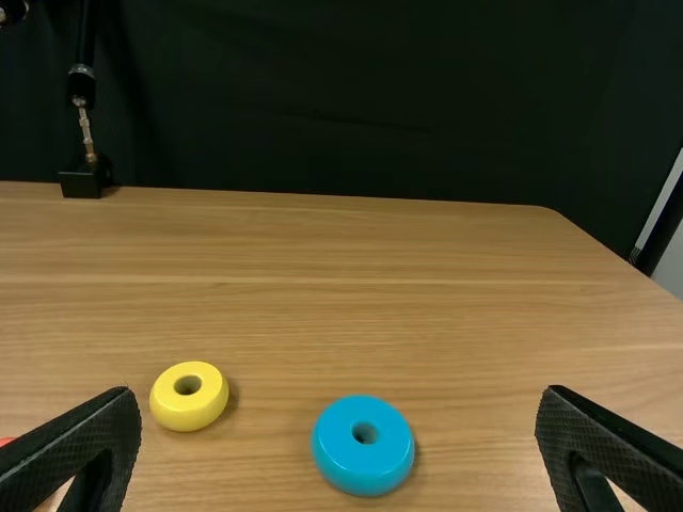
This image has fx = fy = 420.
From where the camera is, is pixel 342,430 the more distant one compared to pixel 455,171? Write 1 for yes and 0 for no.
0
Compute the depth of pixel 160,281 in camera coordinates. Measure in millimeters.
399
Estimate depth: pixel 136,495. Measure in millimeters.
224
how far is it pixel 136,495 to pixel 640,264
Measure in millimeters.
817
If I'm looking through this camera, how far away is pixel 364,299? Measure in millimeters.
406
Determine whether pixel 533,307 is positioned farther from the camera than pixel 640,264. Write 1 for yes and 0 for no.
0
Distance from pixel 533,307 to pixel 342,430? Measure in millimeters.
269
